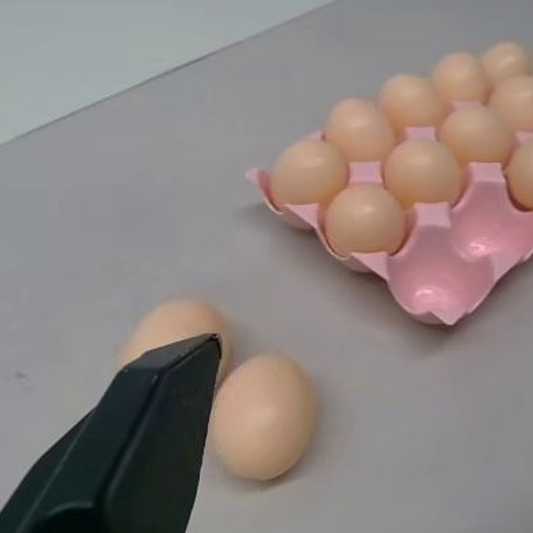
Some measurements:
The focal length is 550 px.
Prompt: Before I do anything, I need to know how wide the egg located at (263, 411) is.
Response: 4.3 cm

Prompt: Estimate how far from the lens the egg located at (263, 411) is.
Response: 18.6 cm

